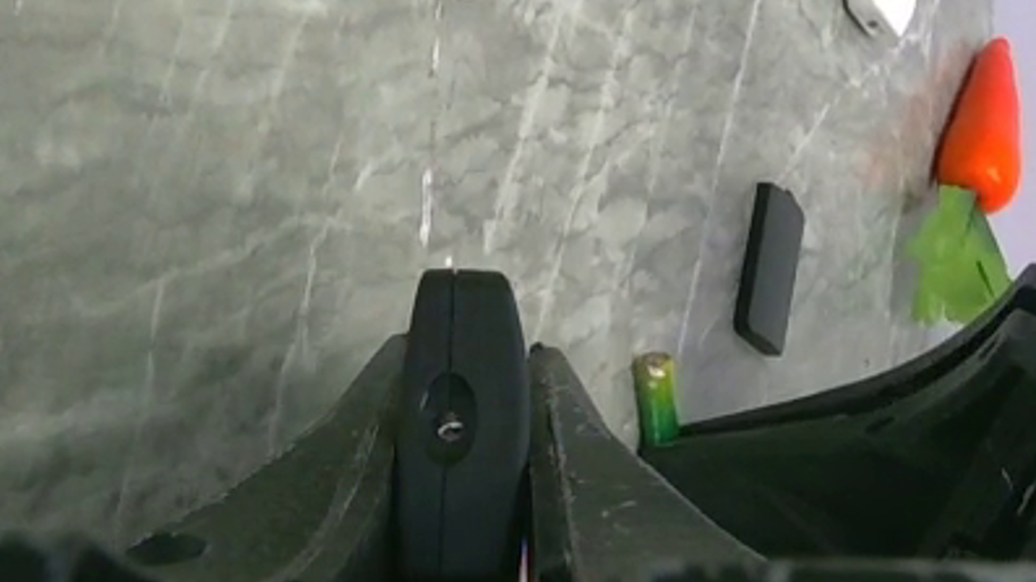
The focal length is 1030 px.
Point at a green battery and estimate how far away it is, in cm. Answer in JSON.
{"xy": [651, 369], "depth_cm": 29.7}
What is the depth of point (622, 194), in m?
0.290
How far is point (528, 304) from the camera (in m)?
0.254
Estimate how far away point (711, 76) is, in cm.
33.5
